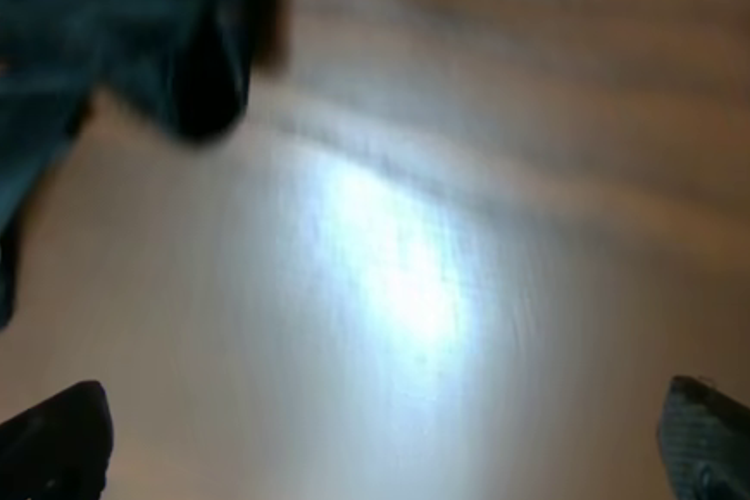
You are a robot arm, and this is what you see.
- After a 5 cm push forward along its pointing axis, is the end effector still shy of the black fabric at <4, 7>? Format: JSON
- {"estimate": true}
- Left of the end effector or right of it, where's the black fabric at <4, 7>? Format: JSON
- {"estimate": "left"}
